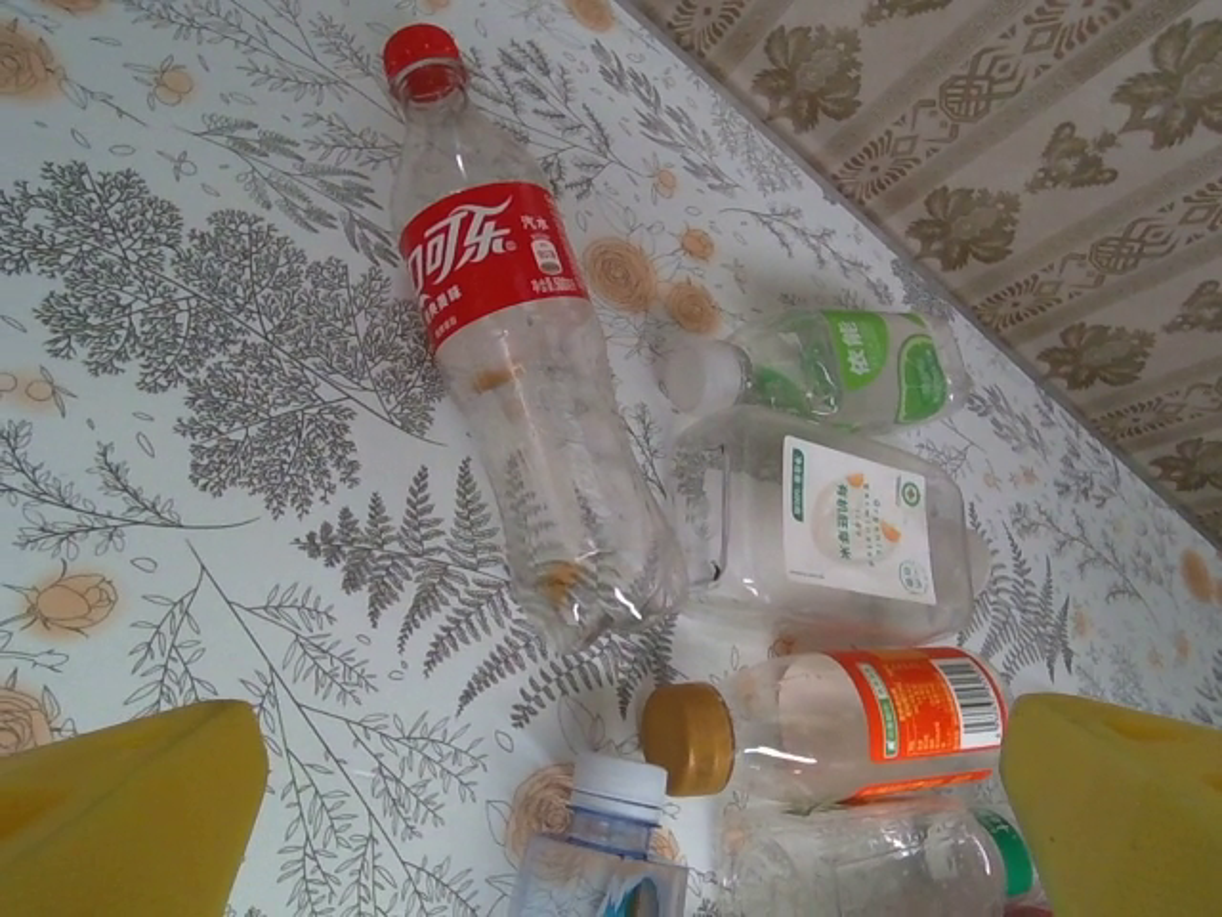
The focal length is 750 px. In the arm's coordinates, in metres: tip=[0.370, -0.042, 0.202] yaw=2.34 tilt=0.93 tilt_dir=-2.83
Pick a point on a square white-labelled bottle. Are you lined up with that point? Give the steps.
Square white-labelled bottle: at (841, 533)
Where the gripper would land if lowered straight down: (343, 733)
Error right in the image: about 0.181 m
Error up in the image: about 0.076 m
Image right, in the arm's axes = (cos(yaw), sin(yaw)) = (cos(2.34), sin(2.34)) = (-0.696, 0.718)
Image up, in the arm's axes = (-sin(yaw), cos(yaw)) = (-0.718, -0.696)
Move = error right * image right + error up * image up = 0.181 * (-0.696, 0.718) + 0.076 * (-0.718, -0.696) = (-0.181, 0.077) m
Target = tip + move = (0.370, -0.042) + (-0.181, 0.077) = (0.189, 0.035) m
Length of the move = sqrt((-0.181)^2 + 0.077^2) = 0.197 m
Lined up (within 0.02 m)? 0.197 >= 0.02, so no
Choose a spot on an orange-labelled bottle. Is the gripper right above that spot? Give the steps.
Orange-labelled bottle: at (860, 705)
Where the gripper would land if lowered straight down: (343, 733)
Error right in the image: about 0.177 m
Error up in the image: about 0.008 m
Image right, in the arm's axes = (cos(yaw), sin(yaw)) = (cos(2.34), sin(2.34)) = (-0.696, 0.718)
Image up, in the arm's axes = (-sin(yaw), cos(yaw)) = (-0.718, -0.696)
Move = error right * image right + error up * image up = 0.177 * (-0.696, 0.718) + 0.008 * (-0.718, -0.696) = (-0.129, 0.122) m
Target = tip + move = (0.370, -0.042) + (-0.129, 0.122) = (0.241, 0.080) m
Length of the move = sqrt((-0.129)^2 + 0.122^2) = 0.178 m
Lined up (within 0.02 m)? 0.178 >= 0.02, so no
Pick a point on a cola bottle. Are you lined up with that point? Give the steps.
Cola bottle: at (512, 365)
Where the gripper would land if lowered straight down: (343, 733)
Error right in the image: about 0.032 m
Error up in the image: about 0.118 m
Image right, in the arm's axes = (cos(yaw), sin(yaw)) = (cos(2.34), sin(2.34)) = (-0.696, 0.718)
Image up, in the arm's axes = (-sin(yaw), cos(yaw)) = (-0.718, -0.696)
Move = error right * image right + error up * image up = 0.032 * (-0.696, 0.718) + 0.118 * (-0.718, -0.696) = (-0.107, -0.059) m
Target = tip + move = (0.370, -0.042) + (-0.107, -0.059) = (0.263, -0.101) m
Length of the move = sqrt((-0.107)^2 + (-0.059)^2) = 0.122 m
Lined up (within 0.02 m)? 0.122 >= 0.02, so no
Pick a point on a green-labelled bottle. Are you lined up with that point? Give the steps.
Green-labelled bottle: at (841, 365)
Where the gripper would land if lowered straight down: (343, 733)
Error right in the image: about 0.184 m
Error up in the image: about 0.151 m
Image right, in the arm's axes = (cos(yaw), sin(yaw)) = (cos(2.34), sin(2.34)) = (-0.696, 0.718)
Image up, in the arm's axes = (-sin(yaw), cos(yaw)) = (-0.718, -0.696)
Move = error right * image right + error up * image up = 0.184 * (-0.696, 0.718) + 0.151 * (-0.718, -0.696) = (-0.236, 0.027) m
Target = tip + move = (0.370, -0.042) + (-0.236, 0.027) = (0.134, -0.015) m
Length of the move = sqrt((-0.236)^2 + 0.027^2) = 0.238 m
Lined up (within 0.02 m)? 0.238 >= 0.02, so no
